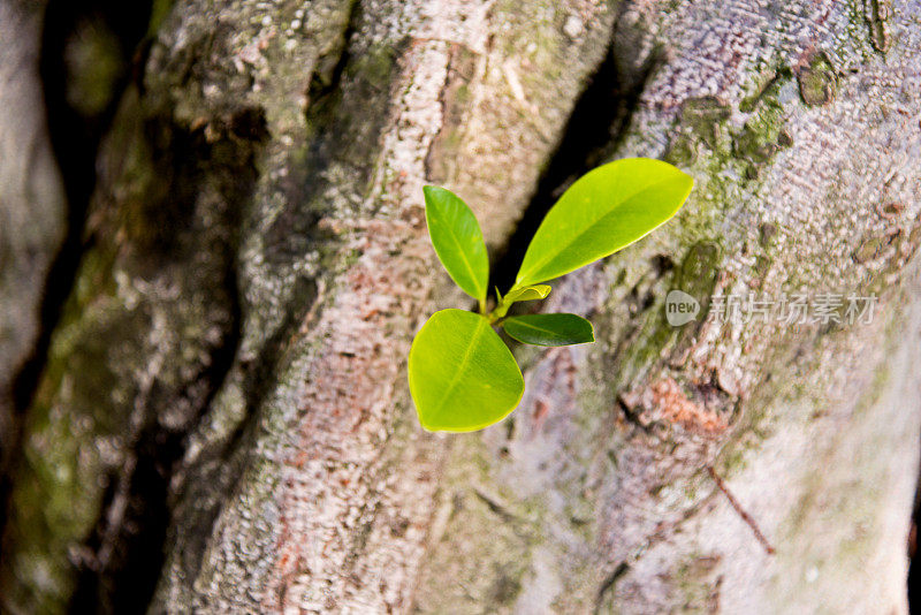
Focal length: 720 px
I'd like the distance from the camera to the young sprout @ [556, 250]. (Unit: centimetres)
17.4
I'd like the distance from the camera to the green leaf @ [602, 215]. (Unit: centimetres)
17.1
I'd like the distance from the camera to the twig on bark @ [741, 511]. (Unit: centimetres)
22.5
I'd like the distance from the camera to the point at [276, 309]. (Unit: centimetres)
21.6
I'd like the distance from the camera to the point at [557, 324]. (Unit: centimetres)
17.0
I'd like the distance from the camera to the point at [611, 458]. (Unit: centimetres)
21.6
